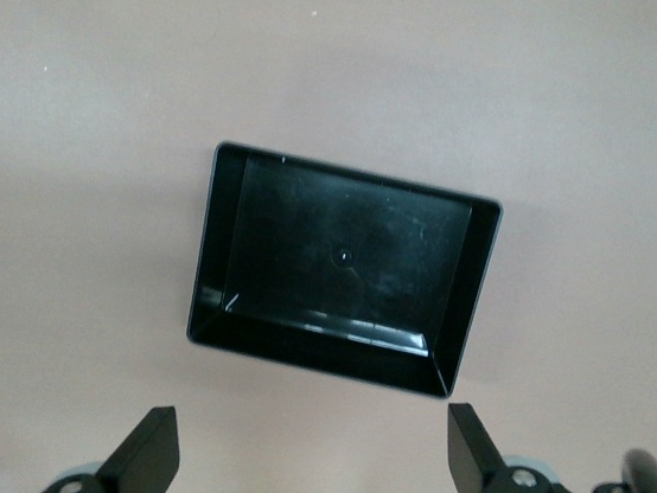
Compute the depth of the surface at (99, 358) in camera coordinates.
a) 30.7 cm
b) 45.8 cm
c) 68.4 cm
c
Say the depth of the surface at (543, 413).
a) 31.8 cm
b) 125.4 cm
c) 63.2 cm
d) 248.9 cm
c
Which is the closer of the two, the surface at (433, 190) or the surface at (168, 344)?
a) the surface at (433, 190)
b) the surface at (168, 344)
a
Depth to the surface at (7, 253), please.
a) 66.3 cm
b) 128.7 cm
a
Estimate the distance between the camera and the surface at (151, 277).
a) 65.3 cm
b) 32.2 cm
c) 45.8 cm
a
From the camera, how far is the surface at (344, 475)?
a) 126.3 cm
b) 68.1 cm
b
